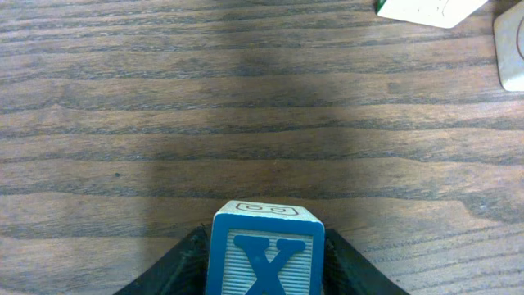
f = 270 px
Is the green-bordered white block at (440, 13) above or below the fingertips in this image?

above

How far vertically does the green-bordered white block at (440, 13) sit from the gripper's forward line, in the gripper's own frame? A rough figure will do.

up 7 centimeters

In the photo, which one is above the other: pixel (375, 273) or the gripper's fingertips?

the gripper's fingertips

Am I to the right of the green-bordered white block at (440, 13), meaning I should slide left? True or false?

false

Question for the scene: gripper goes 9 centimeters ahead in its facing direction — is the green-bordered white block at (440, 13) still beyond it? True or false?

false

